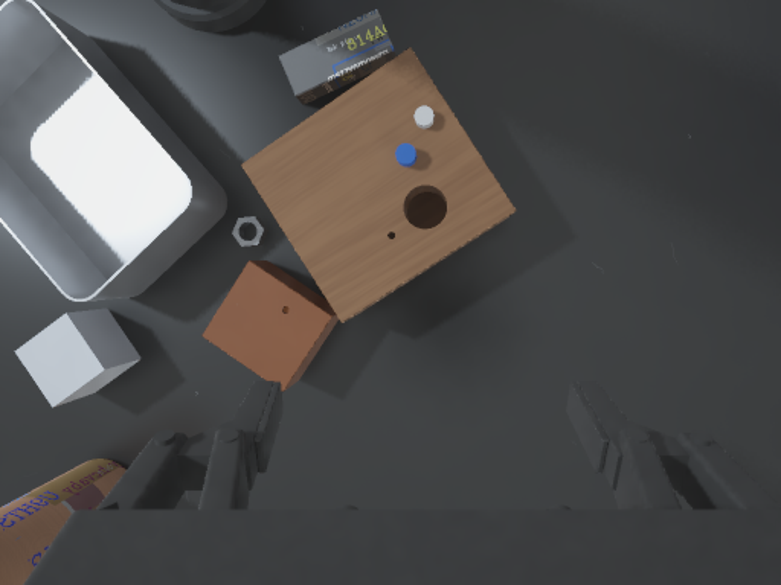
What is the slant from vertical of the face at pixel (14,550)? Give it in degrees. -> 0
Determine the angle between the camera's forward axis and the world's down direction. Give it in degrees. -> 6
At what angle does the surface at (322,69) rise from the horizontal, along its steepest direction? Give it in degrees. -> 0
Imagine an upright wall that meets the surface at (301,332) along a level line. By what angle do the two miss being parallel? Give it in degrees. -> 90
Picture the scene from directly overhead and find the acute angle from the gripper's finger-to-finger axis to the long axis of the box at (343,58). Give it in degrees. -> 23
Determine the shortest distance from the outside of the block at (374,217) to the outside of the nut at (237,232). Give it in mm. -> 19
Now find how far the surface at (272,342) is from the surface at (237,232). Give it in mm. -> 82
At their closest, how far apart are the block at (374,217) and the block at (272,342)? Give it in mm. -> 5
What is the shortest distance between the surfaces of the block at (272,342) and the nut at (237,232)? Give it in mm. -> 11
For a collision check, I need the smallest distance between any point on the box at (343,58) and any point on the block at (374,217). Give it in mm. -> 14
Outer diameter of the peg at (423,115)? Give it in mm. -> 11
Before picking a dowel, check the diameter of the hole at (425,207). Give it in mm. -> 26
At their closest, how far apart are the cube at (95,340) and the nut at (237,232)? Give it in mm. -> 109
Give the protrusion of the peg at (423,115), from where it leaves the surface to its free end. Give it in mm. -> 7
